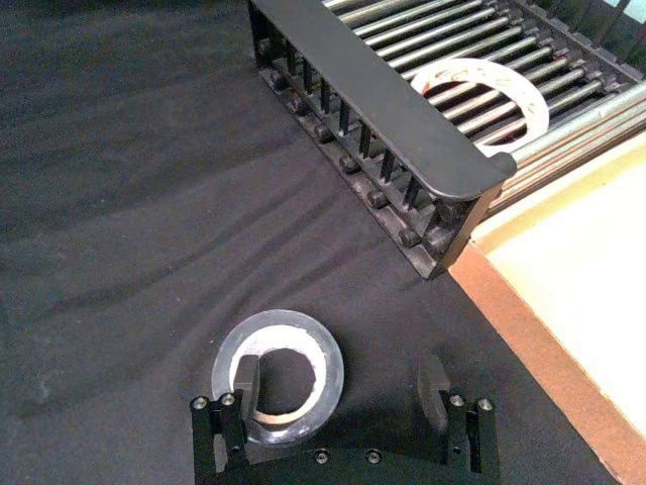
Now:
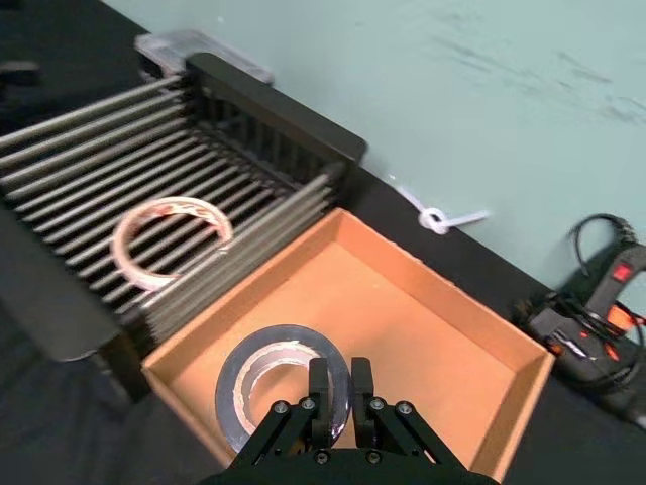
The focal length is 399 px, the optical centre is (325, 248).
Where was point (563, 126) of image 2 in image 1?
out of view
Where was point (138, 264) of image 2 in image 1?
hidden
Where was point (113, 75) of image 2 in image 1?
out of view
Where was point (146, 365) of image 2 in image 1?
[473, 237]
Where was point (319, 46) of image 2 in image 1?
out of view
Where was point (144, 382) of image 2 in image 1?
[453, 258]
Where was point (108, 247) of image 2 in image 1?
hidden
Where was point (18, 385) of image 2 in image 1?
[310, 229]
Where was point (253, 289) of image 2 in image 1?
[585, 181]
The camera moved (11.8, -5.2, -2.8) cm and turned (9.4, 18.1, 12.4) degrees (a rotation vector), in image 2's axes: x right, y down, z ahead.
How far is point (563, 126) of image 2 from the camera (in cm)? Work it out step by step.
In image 1: out of view, so can't triangulate
Depth ≈ 29.4 cm
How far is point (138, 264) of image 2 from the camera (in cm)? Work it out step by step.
In image 1: hidden, so can't triangulate
Depth ≈ 31.8 cm
